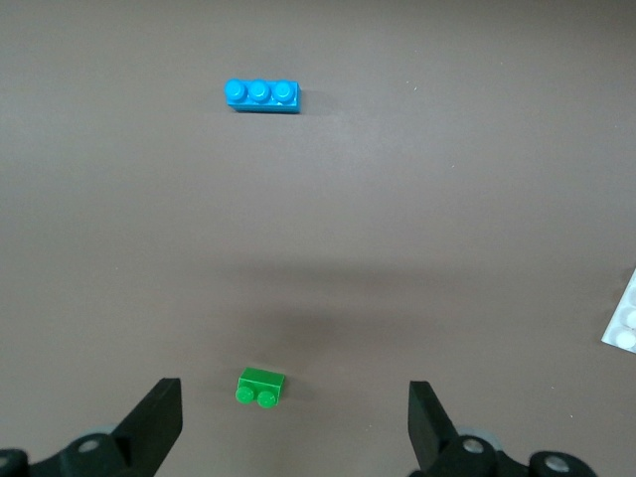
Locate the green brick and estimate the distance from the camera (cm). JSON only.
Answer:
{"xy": [260, 387], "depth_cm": 55.3}

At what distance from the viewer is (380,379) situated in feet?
1.912

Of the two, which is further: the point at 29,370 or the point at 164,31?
the point at 29,370

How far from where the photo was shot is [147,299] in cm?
58.8

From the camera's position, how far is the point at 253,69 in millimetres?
533

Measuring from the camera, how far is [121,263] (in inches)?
22.92

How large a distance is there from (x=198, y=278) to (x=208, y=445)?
275mm

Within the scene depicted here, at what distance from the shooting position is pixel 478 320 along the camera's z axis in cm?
56.2

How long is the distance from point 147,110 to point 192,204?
14.7 centimetres

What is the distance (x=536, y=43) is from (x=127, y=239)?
637mm

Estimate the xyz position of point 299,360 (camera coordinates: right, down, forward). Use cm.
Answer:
(-3.3, 17.9, 58.6)

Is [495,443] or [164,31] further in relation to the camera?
[495,443]

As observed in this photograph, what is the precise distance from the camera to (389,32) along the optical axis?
0.516 metres

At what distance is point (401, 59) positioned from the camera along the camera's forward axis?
520 millimetres

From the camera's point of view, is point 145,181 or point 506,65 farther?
point 145,181

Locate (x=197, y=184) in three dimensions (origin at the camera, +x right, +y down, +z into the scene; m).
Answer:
(-0.180, -0.085, 0.559)

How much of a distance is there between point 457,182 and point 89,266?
561mm

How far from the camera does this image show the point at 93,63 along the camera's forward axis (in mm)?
544
